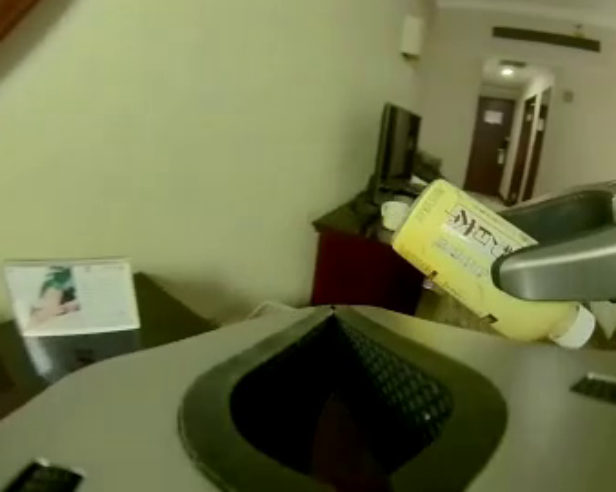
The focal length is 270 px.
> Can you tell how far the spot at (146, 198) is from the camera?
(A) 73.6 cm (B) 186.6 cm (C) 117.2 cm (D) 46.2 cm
(D)
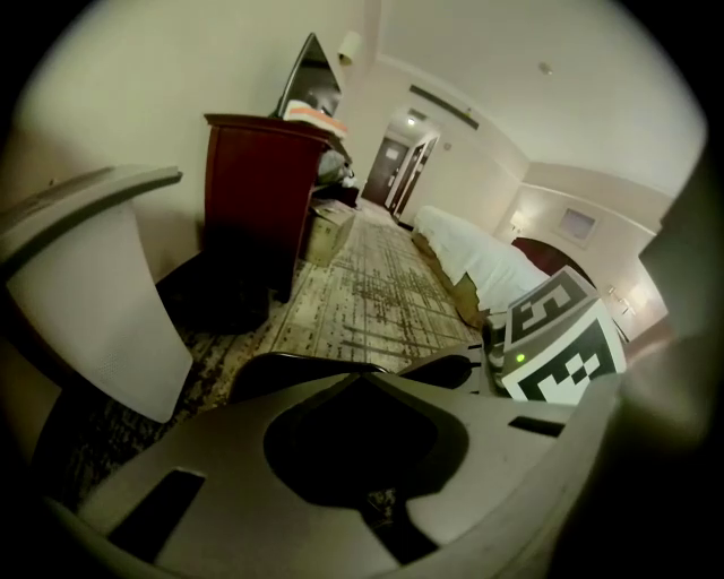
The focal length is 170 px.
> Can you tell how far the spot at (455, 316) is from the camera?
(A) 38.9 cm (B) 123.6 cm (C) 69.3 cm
(B)
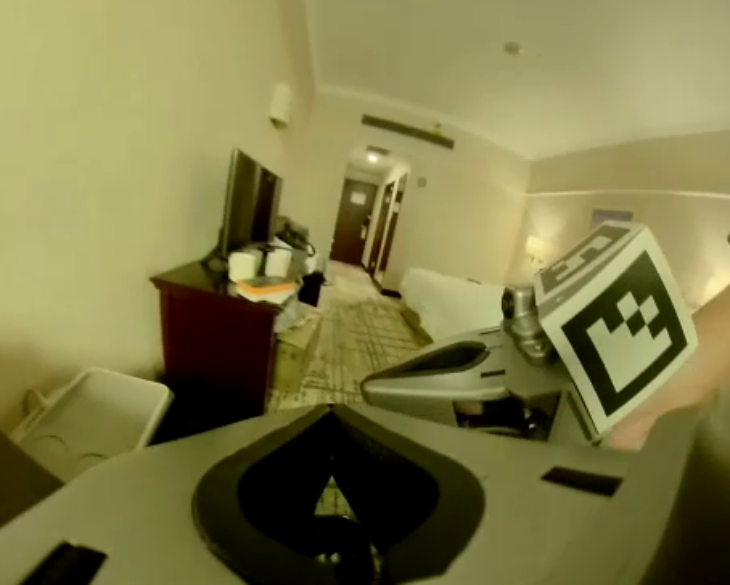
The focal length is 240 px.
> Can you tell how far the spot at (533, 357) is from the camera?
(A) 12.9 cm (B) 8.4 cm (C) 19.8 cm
(A)
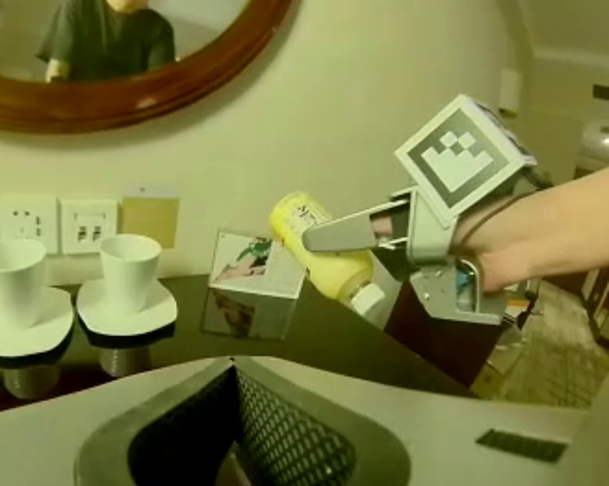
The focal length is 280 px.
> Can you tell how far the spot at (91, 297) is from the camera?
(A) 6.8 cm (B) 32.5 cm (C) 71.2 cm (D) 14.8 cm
(B)
